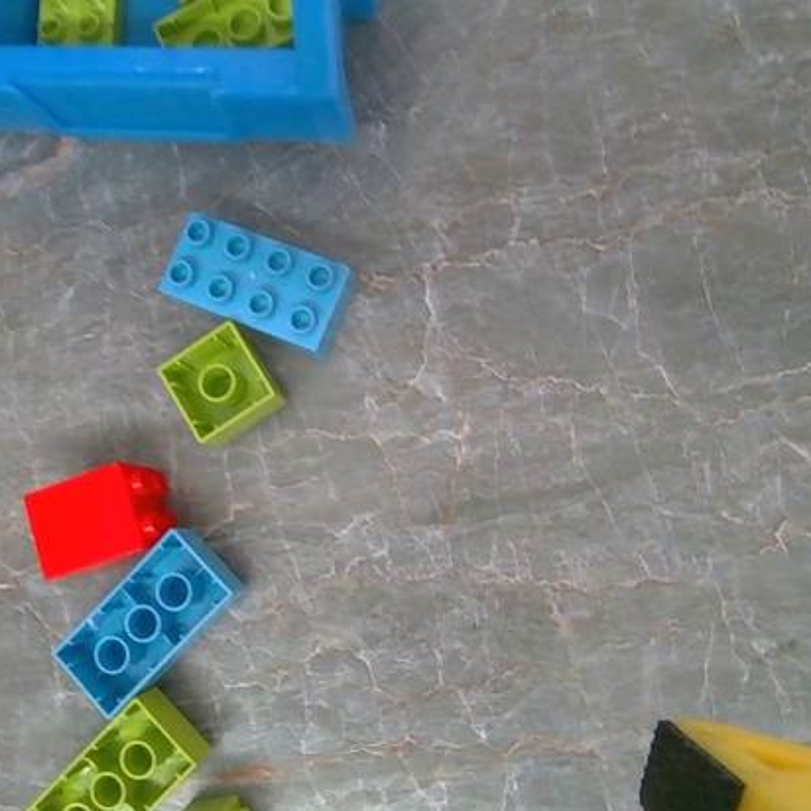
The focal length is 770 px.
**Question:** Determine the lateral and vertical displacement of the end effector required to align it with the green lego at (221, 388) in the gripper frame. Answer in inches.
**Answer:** left 1 / down 1

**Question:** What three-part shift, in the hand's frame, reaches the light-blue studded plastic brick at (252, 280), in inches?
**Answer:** left 1 / up 0 / forward 8

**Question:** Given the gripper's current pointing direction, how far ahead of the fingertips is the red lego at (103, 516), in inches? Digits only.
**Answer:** 6

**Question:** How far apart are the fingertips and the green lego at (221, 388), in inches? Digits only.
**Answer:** 8

